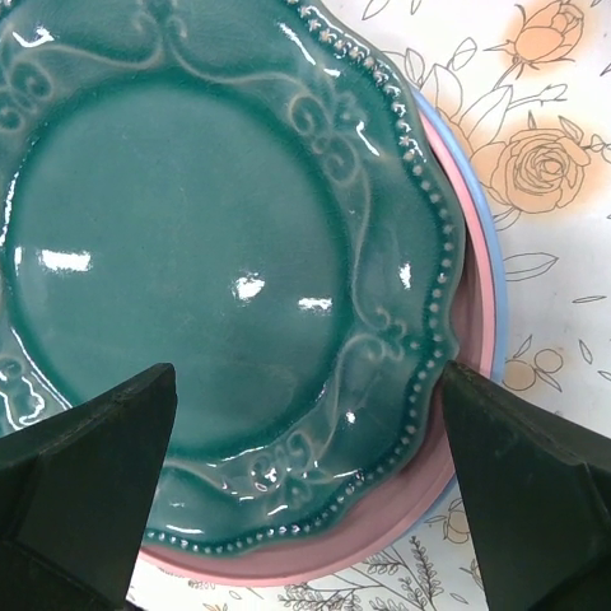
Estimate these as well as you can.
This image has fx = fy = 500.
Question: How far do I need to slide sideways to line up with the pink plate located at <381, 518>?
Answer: Right: 2.4 centimeters

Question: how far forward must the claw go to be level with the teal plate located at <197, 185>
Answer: ~5.7 centimeters

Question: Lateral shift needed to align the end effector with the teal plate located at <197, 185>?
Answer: Left: 3.7 centimeters

